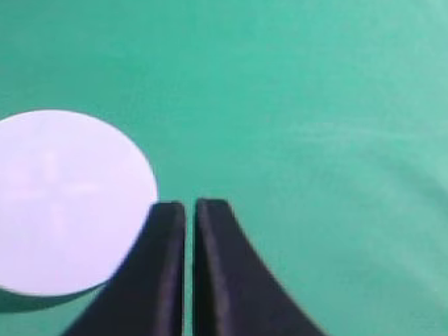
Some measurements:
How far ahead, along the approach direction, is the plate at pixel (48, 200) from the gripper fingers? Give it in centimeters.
~21.1 cm
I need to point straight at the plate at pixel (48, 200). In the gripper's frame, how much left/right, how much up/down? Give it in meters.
0.078 m left / 0.120 m down
